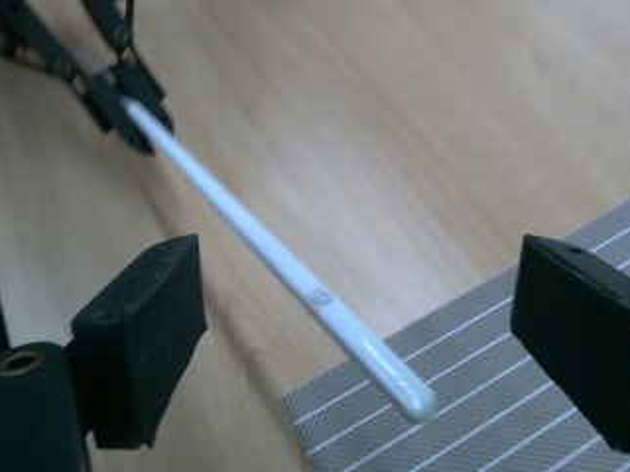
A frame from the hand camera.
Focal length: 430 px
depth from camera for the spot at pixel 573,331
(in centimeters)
8 centimeters
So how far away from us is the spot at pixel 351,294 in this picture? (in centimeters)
20 centimeters
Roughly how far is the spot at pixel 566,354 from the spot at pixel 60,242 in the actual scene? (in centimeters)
23 centimeters
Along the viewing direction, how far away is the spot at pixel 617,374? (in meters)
0.07 meters
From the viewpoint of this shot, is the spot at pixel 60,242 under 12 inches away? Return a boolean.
true
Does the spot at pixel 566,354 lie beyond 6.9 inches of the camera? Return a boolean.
false
